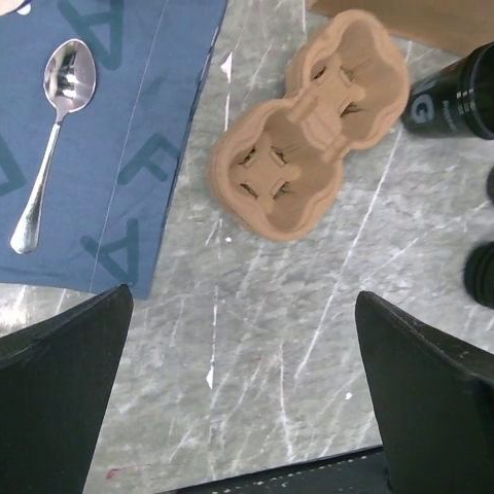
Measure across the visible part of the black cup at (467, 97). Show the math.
Actual size ≈ 8.4 cm
Edge pixels: (449, 65), (492, 139)
Apparent size = √((492 − 449)² + (139 − 65)²) = 86 px
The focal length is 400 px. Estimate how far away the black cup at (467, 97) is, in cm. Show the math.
Depth = focal length × actual size / apparent size = 400 × 8.4 / 86 = 39.1 cm
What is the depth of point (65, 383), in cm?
10.0
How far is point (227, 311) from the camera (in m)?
0.404
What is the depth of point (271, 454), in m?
0.446
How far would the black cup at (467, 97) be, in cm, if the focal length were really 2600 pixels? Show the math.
Depth = focal length × actual size / apparent size = 2600 × 8.4 / 86 = 254.0 cm
